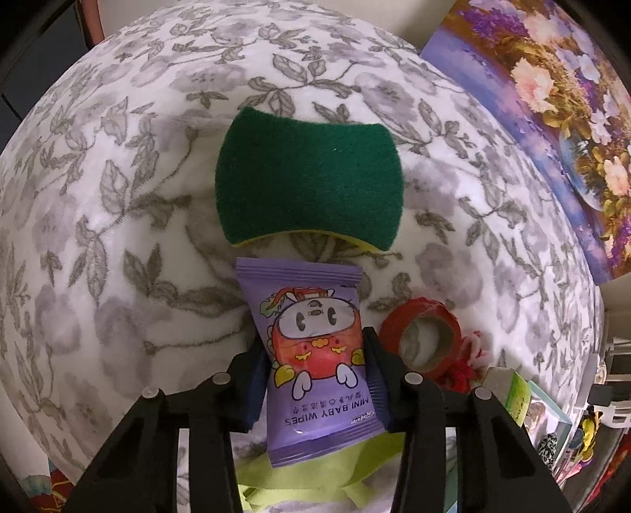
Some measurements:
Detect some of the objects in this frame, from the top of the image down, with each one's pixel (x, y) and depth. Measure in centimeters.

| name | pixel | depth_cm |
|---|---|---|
| green sponge | [274, 175] | 11.0 |
| red tape roll | [392, 328] | 13.2 |

